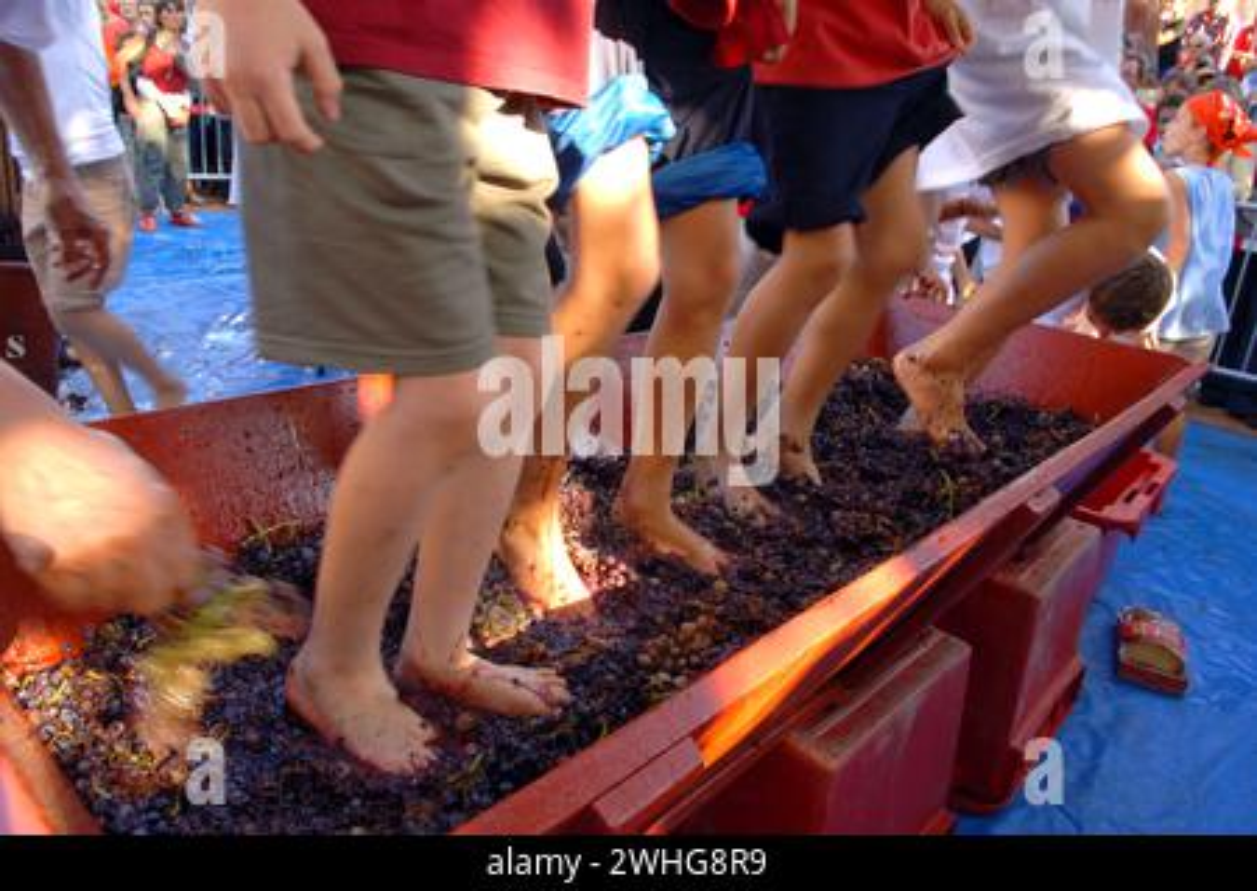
farther from viewpoint the black shorts @ (839, 149) vs the khaki shorts @ (403, 230) ... the black shorts
the shoe @ (1152, 652) depth beyond the surface at (71, 571) ... 1.15 m
viewer distance to the surface at (537, 171) ... 1.44 m
which farther the surface at (629, 629) vs the surface at (1194, 699) ... the surface at (1194, 699)
